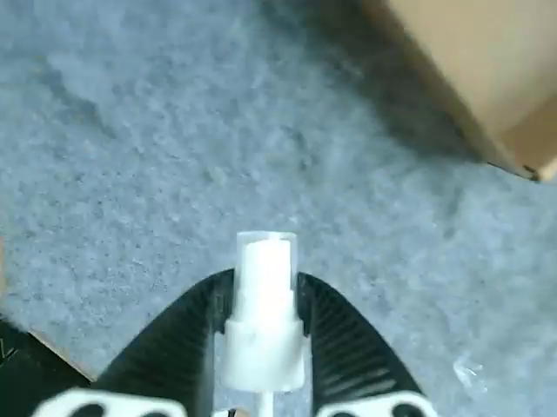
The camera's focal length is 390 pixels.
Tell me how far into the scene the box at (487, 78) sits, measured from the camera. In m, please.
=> Estimated at 0.18 metres.
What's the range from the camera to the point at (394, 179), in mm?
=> I'd estimate 192 millimetres.
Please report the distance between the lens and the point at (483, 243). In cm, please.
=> The point at (483, 243) sits about 20 centimetres away.
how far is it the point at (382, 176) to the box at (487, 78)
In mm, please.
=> Best guess: 65 millimetres.
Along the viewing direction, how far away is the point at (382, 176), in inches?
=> Roughly 8 inches from the viewpoint.
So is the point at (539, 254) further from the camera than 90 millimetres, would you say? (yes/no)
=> Yes
